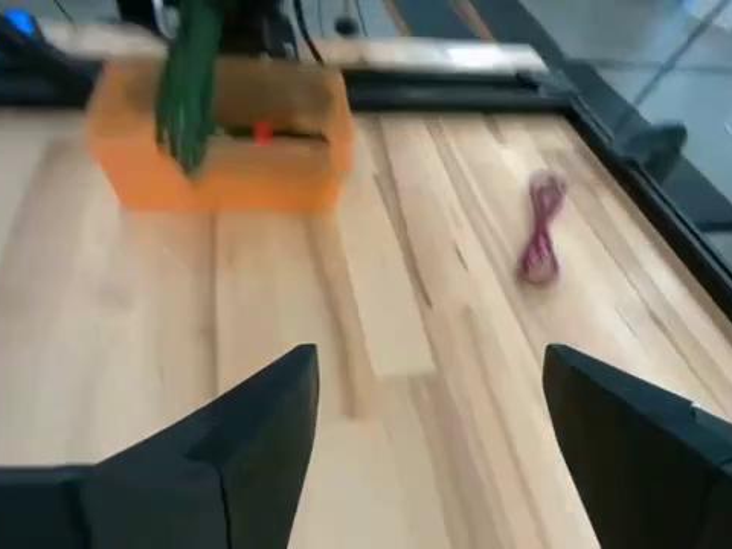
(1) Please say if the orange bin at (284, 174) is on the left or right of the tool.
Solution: left
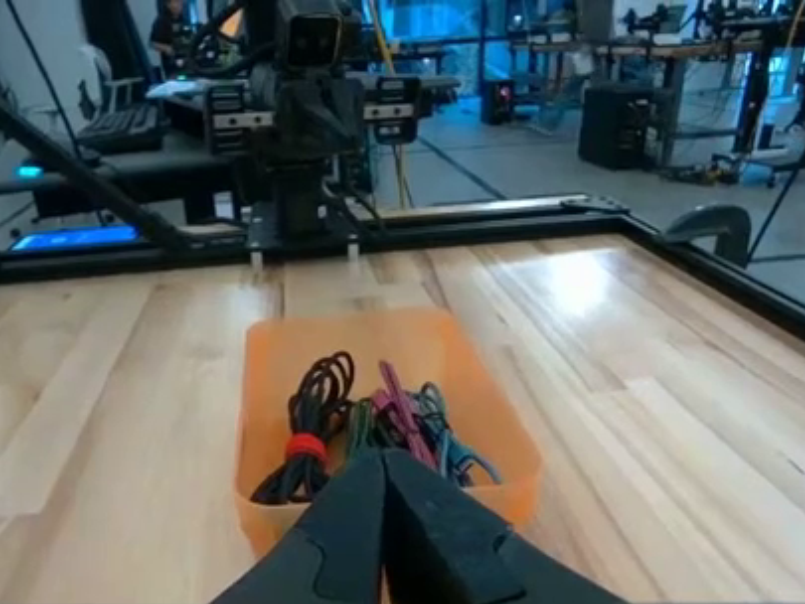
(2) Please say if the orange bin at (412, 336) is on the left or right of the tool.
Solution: right
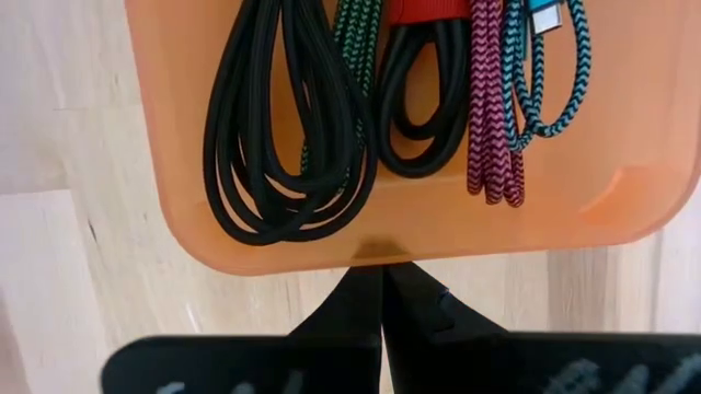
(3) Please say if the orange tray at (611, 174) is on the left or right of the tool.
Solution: right
